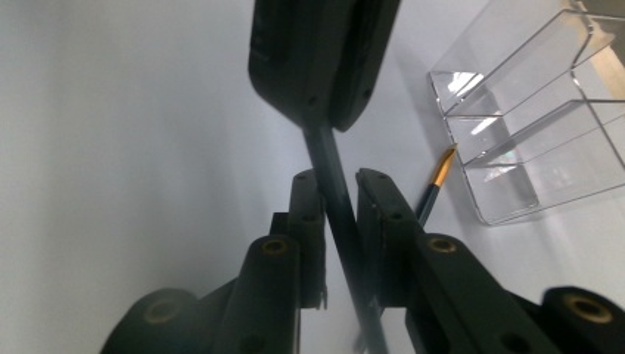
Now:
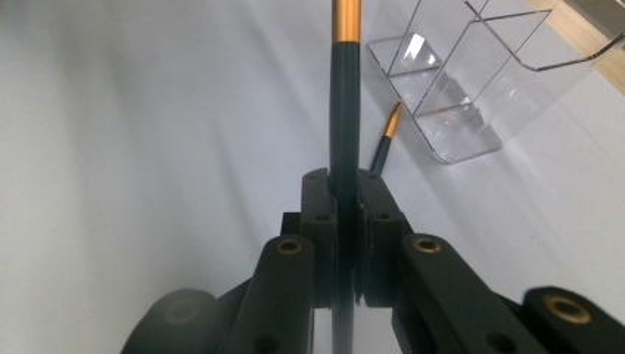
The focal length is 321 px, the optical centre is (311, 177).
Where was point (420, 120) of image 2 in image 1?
[470, 172]
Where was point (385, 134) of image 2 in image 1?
[434, 182]
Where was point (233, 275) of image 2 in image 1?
hidden
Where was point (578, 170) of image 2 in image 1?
[610, 255]
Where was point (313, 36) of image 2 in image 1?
hidden
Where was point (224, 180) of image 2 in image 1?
[265, 201]
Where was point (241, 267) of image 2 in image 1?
hidden
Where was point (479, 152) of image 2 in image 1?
[520, 218]
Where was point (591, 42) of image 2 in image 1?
out of view
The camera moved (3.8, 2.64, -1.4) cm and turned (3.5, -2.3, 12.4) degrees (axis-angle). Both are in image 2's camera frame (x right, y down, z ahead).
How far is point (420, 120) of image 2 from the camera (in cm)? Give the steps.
In image 1: (470, 172)
Lens distortion: small
Corrected for the turn = (470, 172) rotated by (-3.5, 2.3, -12.4) degrees = (483, 155)
Parallax in x = 483 − 420 = 63 px
Pixels from centre = 483 − 311 = 172 px
Depth = (focal length × move right − pixels from centre × move ahead) / parallax = (321 × 3.8 − 172 × (-1.4)) / 63 = (1219.8 − (-240.8)) / 63 = 1460.6 / 63 = 23.2 cm
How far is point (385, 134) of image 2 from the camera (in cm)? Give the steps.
In image 1: (434, 182)
Lens distortion: small
Corrected for the turn = (434, 182) rotated by (-3.5, 2.3, -12.4) degrees = (449, 173)
Parallax in x = 449 − 385 = 64 px
Pixels from centre = 449 − 311 = 138 px
Depth = (focal length × move right − pixels from centre × move ahead) / parallax = (321 × 3.8 − 138 × (-1.4)) / 64 = (1219.8 − (-193.2)) / 64 = 1413 / 64 = 22.1 cm
